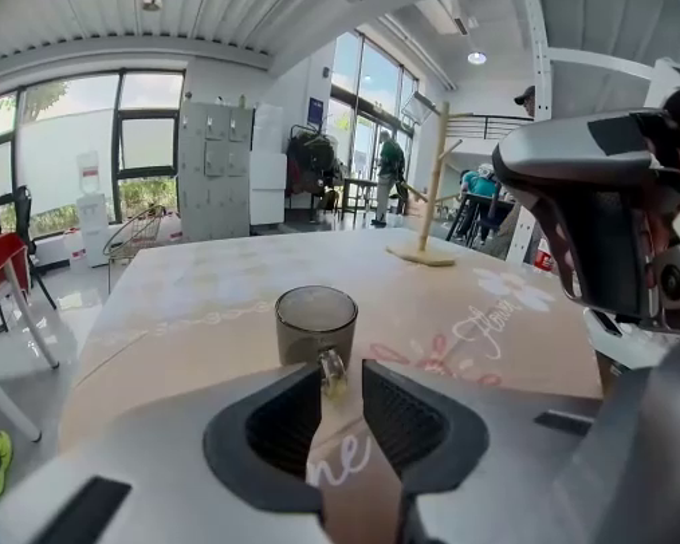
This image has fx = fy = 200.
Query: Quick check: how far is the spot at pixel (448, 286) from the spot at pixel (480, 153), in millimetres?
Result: 6872 millimetres
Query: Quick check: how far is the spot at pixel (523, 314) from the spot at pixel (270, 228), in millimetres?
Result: 3004 millimetres
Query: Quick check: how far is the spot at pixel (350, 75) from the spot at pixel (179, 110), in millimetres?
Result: 3518 millimetres
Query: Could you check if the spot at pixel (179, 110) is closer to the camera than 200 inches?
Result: yep
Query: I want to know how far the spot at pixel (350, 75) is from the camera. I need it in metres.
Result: 3.299 metres
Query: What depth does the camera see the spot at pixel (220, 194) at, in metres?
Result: 2.236 metres
